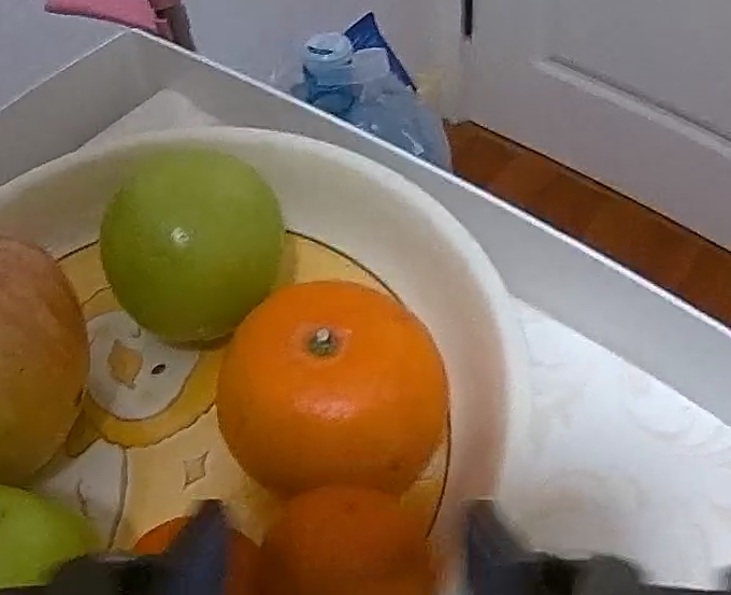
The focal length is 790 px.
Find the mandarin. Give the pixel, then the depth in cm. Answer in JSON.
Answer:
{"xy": [352, 562], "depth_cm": 15.7}

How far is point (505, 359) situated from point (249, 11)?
906mm

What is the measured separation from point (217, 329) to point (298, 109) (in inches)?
3.31

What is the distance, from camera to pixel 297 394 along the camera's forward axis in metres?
0.181

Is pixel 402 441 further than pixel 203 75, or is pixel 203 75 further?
pixel 203 75

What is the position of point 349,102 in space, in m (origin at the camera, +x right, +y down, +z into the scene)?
(-0.016, -0.212, 0.859)

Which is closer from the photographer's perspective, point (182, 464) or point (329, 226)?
point (182, 464)

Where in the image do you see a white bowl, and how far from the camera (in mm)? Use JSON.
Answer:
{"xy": [438, 250], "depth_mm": 228}

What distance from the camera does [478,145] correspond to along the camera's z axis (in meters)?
1.442

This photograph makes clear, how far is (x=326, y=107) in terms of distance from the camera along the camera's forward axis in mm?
858

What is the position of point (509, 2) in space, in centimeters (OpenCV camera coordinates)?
(23.4, -47.7, 122.8)

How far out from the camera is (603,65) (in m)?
1.184

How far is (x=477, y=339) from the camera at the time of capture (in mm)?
211

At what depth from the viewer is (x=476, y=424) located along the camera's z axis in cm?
19.9

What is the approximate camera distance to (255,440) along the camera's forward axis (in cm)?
18.7

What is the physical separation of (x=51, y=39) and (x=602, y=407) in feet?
2.471

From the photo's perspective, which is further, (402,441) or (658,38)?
(658,38)

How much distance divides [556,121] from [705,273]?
14.21 inches

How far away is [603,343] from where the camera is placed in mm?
231
